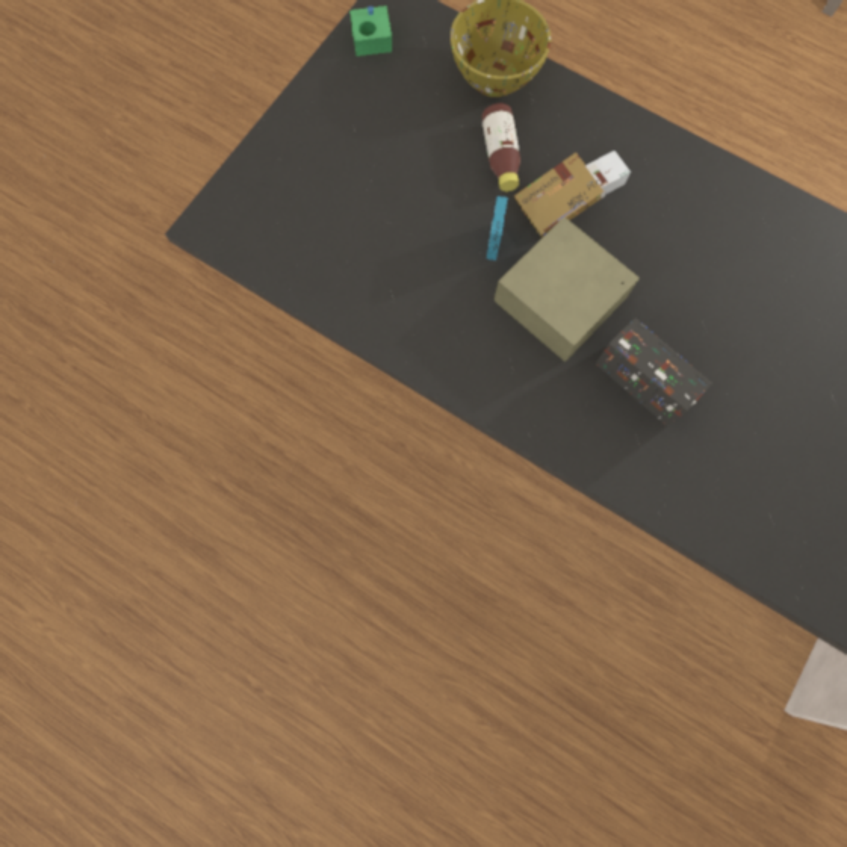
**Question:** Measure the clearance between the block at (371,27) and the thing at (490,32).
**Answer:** roughly 11.4 cm

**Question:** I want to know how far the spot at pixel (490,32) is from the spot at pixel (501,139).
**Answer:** roughly 22.1 cm

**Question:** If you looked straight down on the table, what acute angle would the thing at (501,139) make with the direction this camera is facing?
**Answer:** roughly 8 deg

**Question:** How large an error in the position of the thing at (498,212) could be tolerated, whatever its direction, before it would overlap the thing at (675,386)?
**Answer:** roughly 22.8 cm

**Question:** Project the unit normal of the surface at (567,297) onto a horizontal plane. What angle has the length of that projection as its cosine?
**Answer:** roughly 90 deg

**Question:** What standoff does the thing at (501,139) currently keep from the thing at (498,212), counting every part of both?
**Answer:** roughly 5.5 cm

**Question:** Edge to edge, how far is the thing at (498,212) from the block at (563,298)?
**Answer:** roughly 4.5 cm

